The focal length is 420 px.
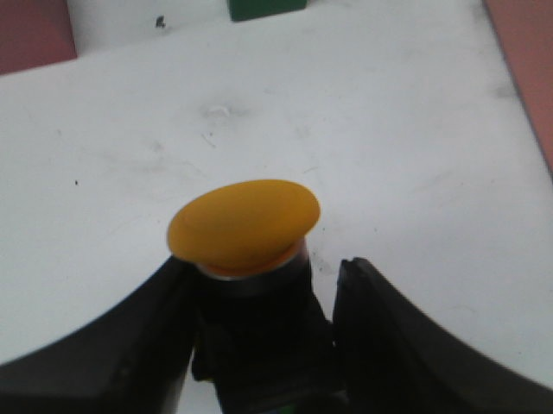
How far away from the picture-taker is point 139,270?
9.08 inches

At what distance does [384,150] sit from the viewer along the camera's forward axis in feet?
0.83

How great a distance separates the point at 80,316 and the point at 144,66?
14.7 centimetres

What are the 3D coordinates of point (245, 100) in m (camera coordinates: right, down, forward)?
(-0.019, -0.053, 0.257)

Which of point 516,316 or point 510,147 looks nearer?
point 516,316

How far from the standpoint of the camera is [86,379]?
6.3cm

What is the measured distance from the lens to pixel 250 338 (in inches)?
4.17

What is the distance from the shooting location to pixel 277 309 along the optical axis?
0.342 feet

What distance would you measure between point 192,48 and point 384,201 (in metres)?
0.15

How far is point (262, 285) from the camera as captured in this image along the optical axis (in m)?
0.10

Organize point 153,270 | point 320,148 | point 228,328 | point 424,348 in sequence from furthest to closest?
1. point 320,148
2. point 153,270
3. point 228,328
4. point 424,348

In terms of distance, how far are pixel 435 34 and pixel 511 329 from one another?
0.593ft

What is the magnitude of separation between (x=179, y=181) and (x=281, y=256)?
15.1cm

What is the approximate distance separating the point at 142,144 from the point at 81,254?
0.07m

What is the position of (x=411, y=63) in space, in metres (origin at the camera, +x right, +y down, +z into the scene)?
(0.084, -0.078, 0.267)

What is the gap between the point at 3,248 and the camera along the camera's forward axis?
0.23 meters

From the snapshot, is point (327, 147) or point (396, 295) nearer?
point (396, 295)

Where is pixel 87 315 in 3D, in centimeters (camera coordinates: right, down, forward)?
(-9.9, 6.7, 22.4)

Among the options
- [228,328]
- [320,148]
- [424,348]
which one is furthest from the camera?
[320,148]

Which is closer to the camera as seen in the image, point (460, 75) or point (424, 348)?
point (424, 348)

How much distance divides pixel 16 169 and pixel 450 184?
0.25 m

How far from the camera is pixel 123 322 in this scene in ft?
0.26

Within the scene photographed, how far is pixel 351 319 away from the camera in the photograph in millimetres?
106
